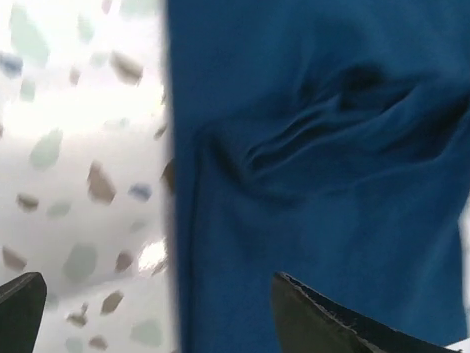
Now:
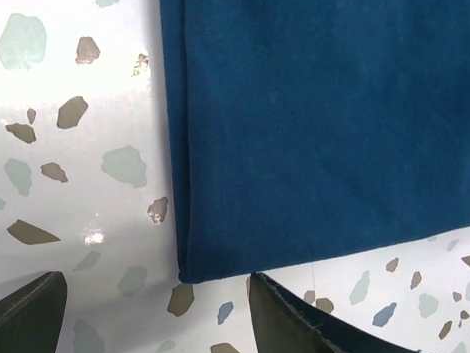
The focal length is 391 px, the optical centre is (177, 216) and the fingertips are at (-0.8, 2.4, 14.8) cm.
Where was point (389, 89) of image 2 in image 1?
[344, 266]
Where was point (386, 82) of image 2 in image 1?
[342, 260]
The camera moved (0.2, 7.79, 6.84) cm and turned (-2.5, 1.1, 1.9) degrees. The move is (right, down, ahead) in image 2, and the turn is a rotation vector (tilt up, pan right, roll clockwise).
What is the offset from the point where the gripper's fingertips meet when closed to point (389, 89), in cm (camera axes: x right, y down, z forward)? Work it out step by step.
Same point in image 1: (344, 266)
Lens distortion: small
Corrected for the turn = (344, 266) rotated by (2.5, -1.1, -1.9) degrees = (336, 243)
Shift in y = 243 - 89 = 154 px
Pixels from centre = 243 - 216 = 27 px
Depth = (focal length * move down - pixels from centre * move ahead) / shift = (391 * 7.79 - 27 * 6.84) / 154 = (3045.89 - 184.68) / 154 = 2861.21 / 154 = 18.6 cm
Right of the camera = (x - centre x) * depth / focal length = (389 - 177) * 18.6 / 391 = 10.1 cm
Down from the camera = (y - centre y) * depth / focal length = (89 - 216) * 18.6 / 391 = -6.0 cm
Offset = (right, down, depth) - fingertips = (10.1, -6.0, 18.6) - (-0.8, 2.4, 14.8) = (10.9, -8.4, 3.8) cm
Would closing now pinch that exact spot? no
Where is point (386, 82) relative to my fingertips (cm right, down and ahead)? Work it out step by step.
Same point in image 1: (342, 260)
Lens distortion: small
Corrected for the turn = (342, 260) rotated by (2.5, -1.1, -1.9) degrees = (334, 237)
Shift in y = 237 - 82 = 155 px
Pixels from centre = 237 - 216 = 21 px
Depth = (focal length * move down - pixels from centre * move ahead) / shift = (391 * 7.79 - 21 * 6.84) / 155 = (3045.89 - 143.64) / 155 = 2902.25 / 155 = 18.7 cm
Right of the camera ~ 10.1 cm
Down from the camera ~ -6.5 cm
Offset = (right, down, depth) - fingertips = (10.1, -6.5, 18.7) - (-0.8, 2.4, 14.8) = (10.9, -8.9, 3.9) cm
Would closing now pinch that exact spot? no
